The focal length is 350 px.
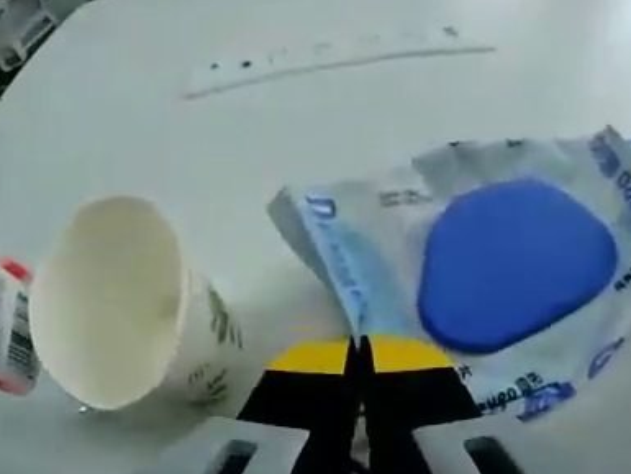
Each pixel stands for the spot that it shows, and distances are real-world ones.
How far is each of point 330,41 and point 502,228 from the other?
9.44 inches

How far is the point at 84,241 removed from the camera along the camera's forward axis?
10.9 centimetres

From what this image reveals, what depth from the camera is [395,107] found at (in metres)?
0.229

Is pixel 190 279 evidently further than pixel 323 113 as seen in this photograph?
No

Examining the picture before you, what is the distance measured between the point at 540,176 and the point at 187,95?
27.5cm

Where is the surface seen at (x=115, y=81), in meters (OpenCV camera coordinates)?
(-0.229, -0.163, 0.314)

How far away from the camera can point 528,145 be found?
15.9 cm

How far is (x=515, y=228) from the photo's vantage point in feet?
0.464

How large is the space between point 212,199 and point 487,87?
220mm

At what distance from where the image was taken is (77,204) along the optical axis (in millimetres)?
225

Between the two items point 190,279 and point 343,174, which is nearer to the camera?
point 190,279

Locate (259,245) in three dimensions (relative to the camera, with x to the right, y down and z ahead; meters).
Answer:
(-0.030, 0.005, 0.188)

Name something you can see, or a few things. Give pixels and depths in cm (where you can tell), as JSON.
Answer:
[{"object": "paper cup", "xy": [127, 300]}, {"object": "white power strip", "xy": [340, 59], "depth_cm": 26.8}, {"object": "clear plastic bag", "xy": [384, 232]}]

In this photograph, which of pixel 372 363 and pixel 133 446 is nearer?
pixel 372 363

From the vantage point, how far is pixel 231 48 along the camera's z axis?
0.997 ft

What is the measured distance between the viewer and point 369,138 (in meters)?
0.217

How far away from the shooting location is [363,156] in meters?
0.209

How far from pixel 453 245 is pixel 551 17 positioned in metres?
0.382
